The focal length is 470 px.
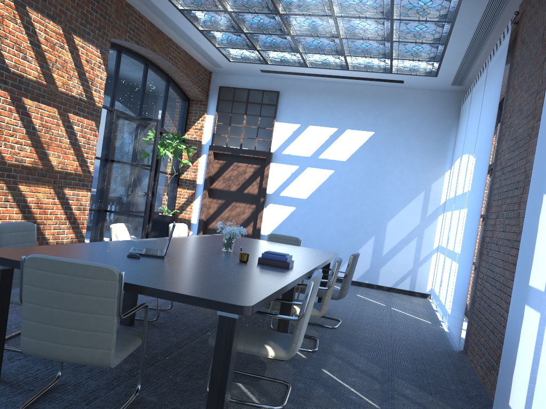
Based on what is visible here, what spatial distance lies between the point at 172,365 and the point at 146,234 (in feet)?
19.7

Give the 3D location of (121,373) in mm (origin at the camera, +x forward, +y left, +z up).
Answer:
(3396, 1087, -1077)

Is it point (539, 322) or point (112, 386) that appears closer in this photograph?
point (539, 322)

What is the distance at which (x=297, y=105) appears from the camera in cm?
974

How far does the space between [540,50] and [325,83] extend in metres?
5.76

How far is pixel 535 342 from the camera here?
2.91 metres

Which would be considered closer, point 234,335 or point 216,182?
point 234,335

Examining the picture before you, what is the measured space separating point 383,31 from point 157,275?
5340 mm

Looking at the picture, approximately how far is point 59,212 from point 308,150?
16.9ft

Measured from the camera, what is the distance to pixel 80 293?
2440 millimetres

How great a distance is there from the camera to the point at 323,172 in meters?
9.61

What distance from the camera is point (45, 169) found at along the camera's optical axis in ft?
19.0

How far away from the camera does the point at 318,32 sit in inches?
279

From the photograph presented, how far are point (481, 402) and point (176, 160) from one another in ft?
26.1

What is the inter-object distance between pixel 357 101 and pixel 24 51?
6.14m

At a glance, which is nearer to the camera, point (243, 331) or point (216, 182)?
point (243, 331)

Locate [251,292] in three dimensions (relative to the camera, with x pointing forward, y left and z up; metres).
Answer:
(2.86, 0.13, -0.42)

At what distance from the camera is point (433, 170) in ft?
29.9

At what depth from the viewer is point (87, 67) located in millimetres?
6259

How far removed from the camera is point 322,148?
9609 millimetres

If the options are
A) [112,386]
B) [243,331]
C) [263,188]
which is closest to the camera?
[112,386]

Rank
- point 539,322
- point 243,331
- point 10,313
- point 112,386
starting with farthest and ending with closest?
point 10,313, point 243,331, point 112,386, point 539,322

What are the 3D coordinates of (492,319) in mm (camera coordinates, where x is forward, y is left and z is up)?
(4342, -2021, -888)
